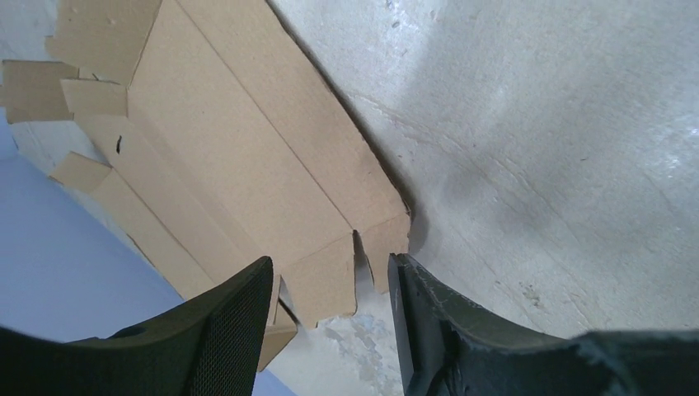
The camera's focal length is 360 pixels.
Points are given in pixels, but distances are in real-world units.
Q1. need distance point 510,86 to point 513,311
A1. 11.5 cm

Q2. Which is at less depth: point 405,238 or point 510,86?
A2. point 510,86

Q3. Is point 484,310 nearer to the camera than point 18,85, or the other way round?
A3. point 484,310

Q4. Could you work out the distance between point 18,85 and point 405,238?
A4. 33.0 cm

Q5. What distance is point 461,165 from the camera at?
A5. 15.6 cm

